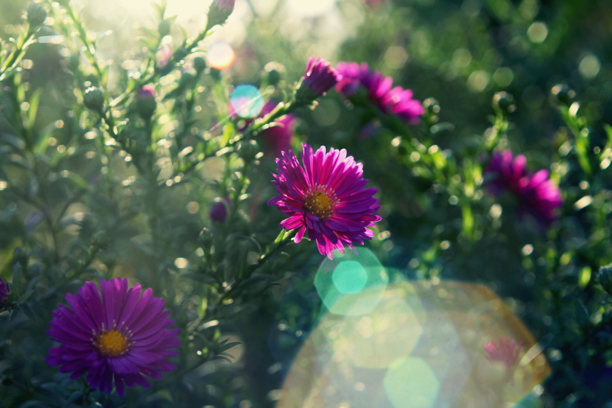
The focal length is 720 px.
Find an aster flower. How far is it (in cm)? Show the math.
Position in the image: (113, 335)
Opposite edges: (47, 330), (179, 343)
Span in the image = √((179 - 47)² + (343 - 330)²) = 133 px
Physical span ≈ 3.7 cm
Depth = focal length · physical span / span in the image = 720 · 3.7 / 133 = 20.0 cm
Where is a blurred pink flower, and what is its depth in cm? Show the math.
Position in the image: (378, 91)
Opposite edges: (336, 68), (422, 114)
Span in the image = √((422 - 336)² + (114 - 68)²) = 98 px
Physical span ≈ 3.8 cm
Depth = focal length · physical span / span in the image = 720 · 3.8 / 98 = 27.9 cm
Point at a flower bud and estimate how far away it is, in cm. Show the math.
Position in the image: (316, 80)
Opposite edges: (298, 103), (329, 63)
Span in the image = √((329 - 298)² + (103 - 63)²) = 51 px
Physical span ≈ 1.5 cm
Depth = focal length · physical span / span in the image = 720 · 1.5 / 51 = 21.2 cm
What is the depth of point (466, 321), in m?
0.271
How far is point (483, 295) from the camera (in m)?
0.280
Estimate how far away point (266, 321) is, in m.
0.288
